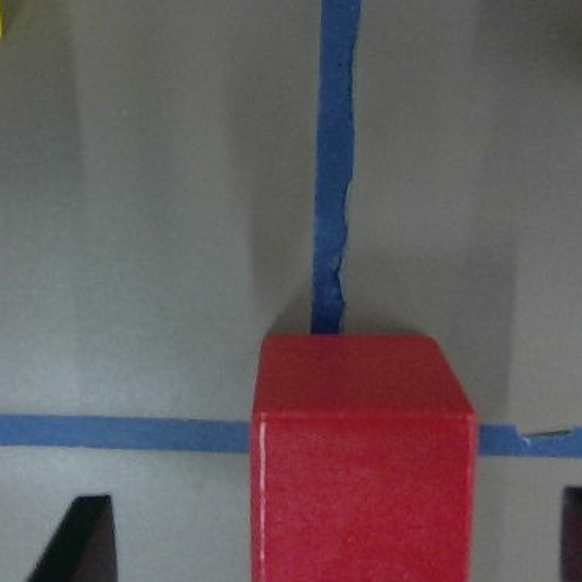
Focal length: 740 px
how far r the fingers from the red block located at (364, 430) Around 1.9 cm to the red block located at (364, 430).
